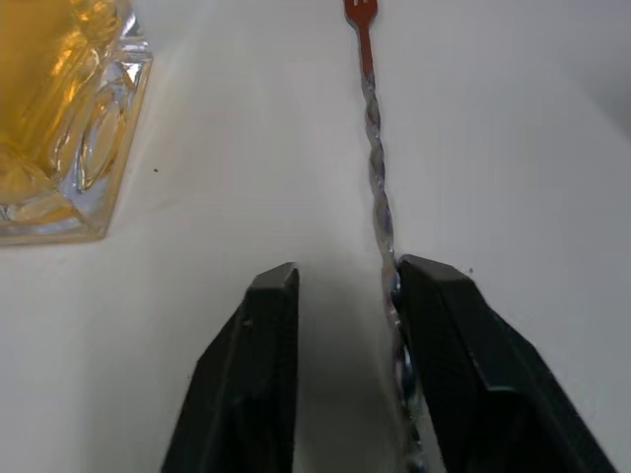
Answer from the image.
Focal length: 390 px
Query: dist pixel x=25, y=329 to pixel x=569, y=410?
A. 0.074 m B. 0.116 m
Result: B
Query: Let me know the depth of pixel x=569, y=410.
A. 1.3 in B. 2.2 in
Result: B
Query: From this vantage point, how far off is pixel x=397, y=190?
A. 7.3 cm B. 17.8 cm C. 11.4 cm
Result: C
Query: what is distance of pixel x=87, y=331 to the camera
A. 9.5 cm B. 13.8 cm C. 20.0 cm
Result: A
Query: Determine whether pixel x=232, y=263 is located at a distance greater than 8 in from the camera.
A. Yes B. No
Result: B
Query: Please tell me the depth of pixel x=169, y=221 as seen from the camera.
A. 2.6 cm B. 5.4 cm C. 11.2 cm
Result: C
